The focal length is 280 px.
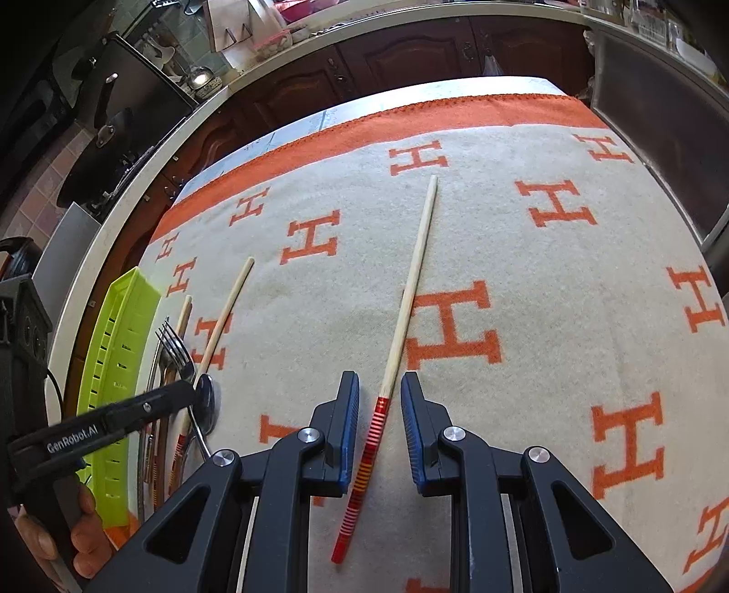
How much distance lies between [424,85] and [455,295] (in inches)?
13.52

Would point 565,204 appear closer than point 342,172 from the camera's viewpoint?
Yes

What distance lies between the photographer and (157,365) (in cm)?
20.6

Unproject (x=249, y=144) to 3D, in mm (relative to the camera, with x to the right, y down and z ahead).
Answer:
(-218, -288, 379)

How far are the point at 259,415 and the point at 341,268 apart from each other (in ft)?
0.34

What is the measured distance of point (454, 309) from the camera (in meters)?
0.14

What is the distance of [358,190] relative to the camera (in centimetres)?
20.6

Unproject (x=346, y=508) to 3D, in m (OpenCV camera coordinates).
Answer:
(-0.015, 0.094, 0.111)

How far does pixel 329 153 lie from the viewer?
0.824 ft

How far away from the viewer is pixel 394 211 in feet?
0.60

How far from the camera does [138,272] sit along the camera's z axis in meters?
0.22

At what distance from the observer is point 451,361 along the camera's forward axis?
12.9cm

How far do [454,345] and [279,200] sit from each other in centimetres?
21.1

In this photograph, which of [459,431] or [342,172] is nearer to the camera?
[459,431]

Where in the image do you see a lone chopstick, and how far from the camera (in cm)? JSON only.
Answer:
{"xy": [400, 319], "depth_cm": 14.6}

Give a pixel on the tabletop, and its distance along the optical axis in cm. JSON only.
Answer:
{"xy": [546, 283], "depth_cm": 12.8}

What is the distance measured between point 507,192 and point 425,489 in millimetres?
177

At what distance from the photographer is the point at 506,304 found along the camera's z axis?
0.13m

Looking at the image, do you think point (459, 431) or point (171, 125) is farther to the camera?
point (171, 125)
